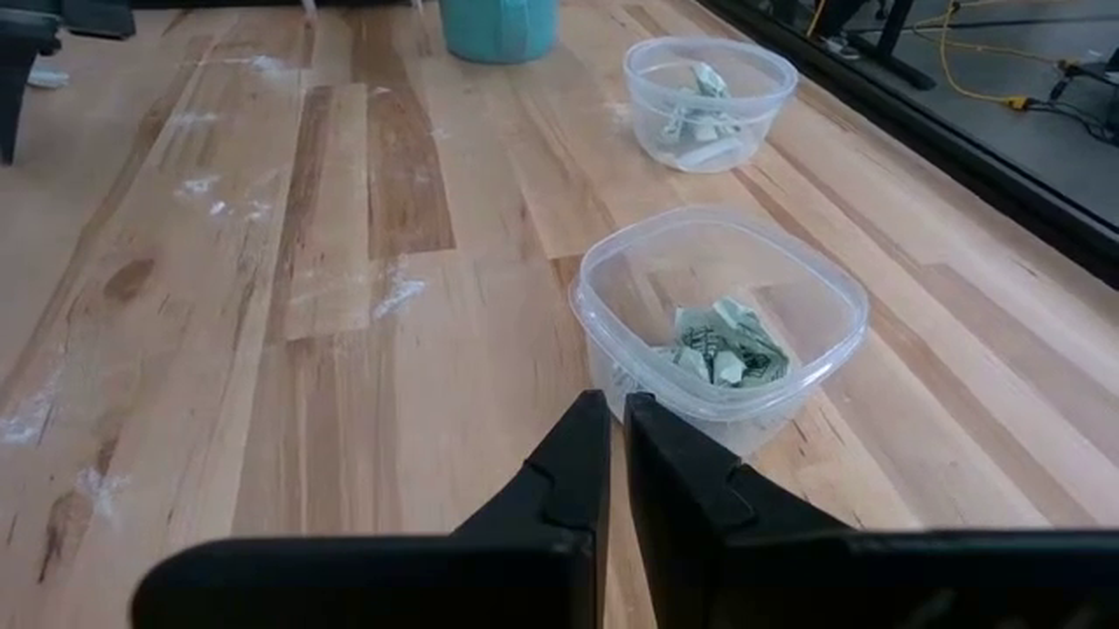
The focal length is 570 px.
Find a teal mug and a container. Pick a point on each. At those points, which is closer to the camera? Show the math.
Teal mug: pixel (499, 32), depth ≈ 45.7 cm
Container: pixel (696, 255), depth ≈ 29.5 cm
Compare the depths: 29.5 < 45.7
Closer to the camera: container
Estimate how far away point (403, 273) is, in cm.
27.7
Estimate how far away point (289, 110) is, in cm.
40.4
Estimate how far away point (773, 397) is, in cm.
16.5
